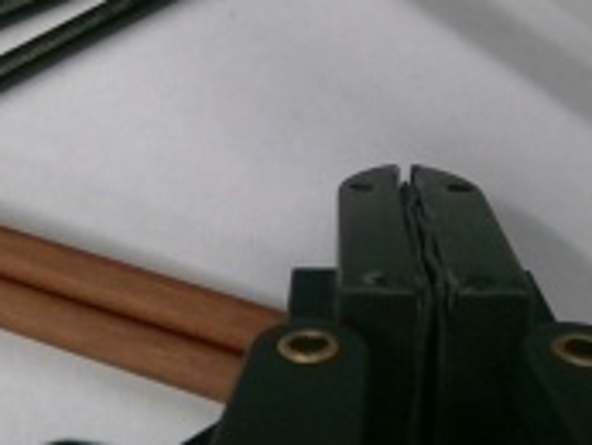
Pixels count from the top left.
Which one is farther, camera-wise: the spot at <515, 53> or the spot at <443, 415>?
The spot at <515, 53>

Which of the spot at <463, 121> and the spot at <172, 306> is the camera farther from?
The spot at <463, 121>

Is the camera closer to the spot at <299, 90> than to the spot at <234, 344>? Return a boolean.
False

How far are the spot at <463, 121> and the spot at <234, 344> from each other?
5.4 cm

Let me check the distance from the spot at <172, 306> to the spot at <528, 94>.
6.7 cm

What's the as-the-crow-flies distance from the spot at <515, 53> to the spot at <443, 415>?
6.9 cm

